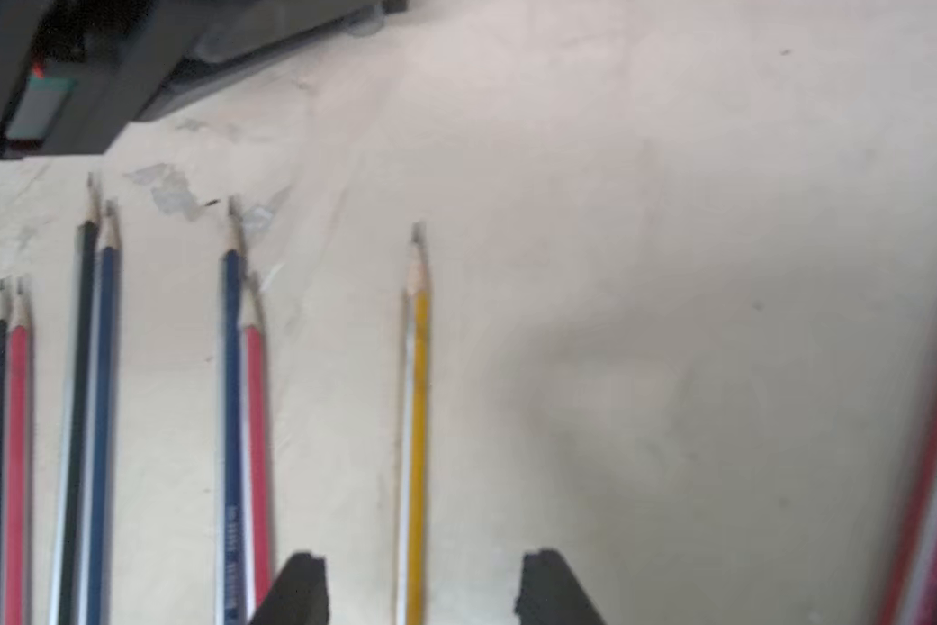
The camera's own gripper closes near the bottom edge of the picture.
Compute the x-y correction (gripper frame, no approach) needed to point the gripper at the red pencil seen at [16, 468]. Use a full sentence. To line the gripper up with the red pencil seen at [16, 468] in its own frame, it should move 14 centimetres left and 7 centimetres down.
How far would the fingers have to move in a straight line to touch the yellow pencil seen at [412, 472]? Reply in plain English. Straight-line range from the fingertips to the yellow pencil seen at [412, 472]: 6 centimetres.
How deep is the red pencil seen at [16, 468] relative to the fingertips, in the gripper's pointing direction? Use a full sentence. Only counting the approach direction, the red pencil seen at [16, 468] is forward of the fingertip plane by 9 centimetres.
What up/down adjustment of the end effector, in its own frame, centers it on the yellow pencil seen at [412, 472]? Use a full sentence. The TCP, moving up or down in gripper coordinates to center on the yellow pencil seen at [412, 472], needs to go 3 centimetres down.
